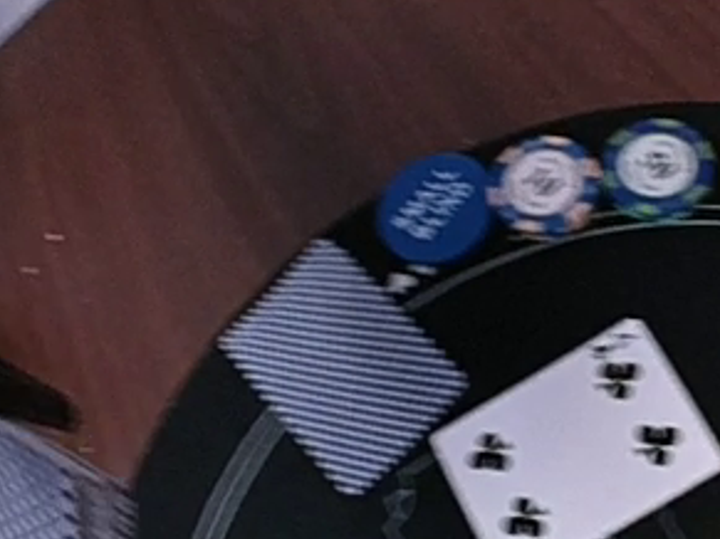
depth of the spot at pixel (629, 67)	32.4 centimeters
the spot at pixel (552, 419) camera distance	28.3 centimeters
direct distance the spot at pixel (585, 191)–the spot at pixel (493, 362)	7.1 centimeters
